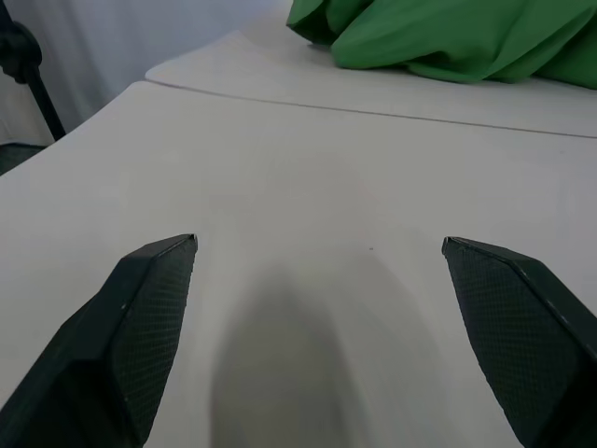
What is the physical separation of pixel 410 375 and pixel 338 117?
0.623ft

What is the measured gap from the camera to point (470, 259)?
9.0 centimetres

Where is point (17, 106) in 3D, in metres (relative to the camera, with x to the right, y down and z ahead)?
(-0.571, -0.242, 0.744)

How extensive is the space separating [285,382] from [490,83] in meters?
0.313

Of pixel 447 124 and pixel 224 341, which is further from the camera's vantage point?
pixel 447 124

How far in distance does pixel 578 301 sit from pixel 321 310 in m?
0.077

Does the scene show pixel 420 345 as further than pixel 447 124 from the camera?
No

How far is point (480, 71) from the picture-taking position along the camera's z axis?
29.8 cm

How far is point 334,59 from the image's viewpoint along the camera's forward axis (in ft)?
1.150

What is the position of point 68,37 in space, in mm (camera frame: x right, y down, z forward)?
(-500, -411, 798)

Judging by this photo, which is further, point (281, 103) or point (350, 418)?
point (281, 103)

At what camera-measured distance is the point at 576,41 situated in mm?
282

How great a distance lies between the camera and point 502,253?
0.268 ft

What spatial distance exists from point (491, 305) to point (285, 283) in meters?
0.073

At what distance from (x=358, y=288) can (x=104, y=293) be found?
0.294ft

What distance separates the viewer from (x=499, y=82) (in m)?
0.313

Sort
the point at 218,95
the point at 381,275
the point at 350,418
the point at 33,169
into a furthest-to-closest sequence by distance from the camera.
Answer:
the point at 218,95
the point at 33,169
the point at 381,275
the point at 350,418

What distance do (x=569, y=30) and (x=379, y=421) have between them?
31.2cm

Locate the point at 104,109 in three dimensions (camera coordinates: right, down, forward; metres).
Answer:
(-0.141, -0.085, 0.267)

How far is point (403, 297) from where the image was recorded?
0.130m

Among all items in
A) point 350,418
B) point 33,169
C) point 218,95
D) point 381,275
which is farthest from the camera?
point 218,95

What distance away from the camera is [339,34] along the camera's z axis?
370 millimetres

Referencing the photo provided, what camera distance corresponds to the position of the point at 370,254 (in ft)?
0.482
